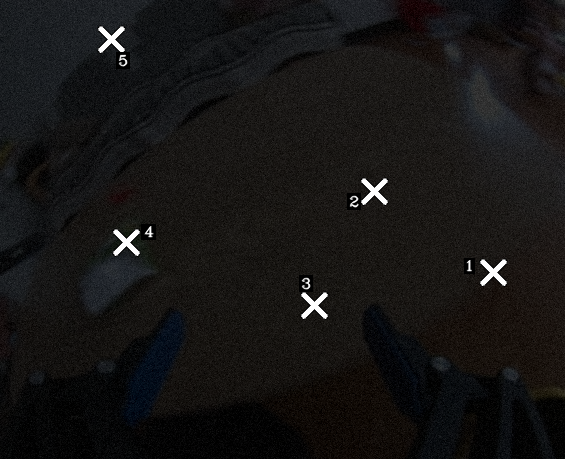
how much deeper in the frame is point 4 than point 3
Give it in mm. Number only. 87
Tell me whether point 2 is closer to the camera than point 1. No.
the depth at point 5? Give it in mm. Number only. 1003
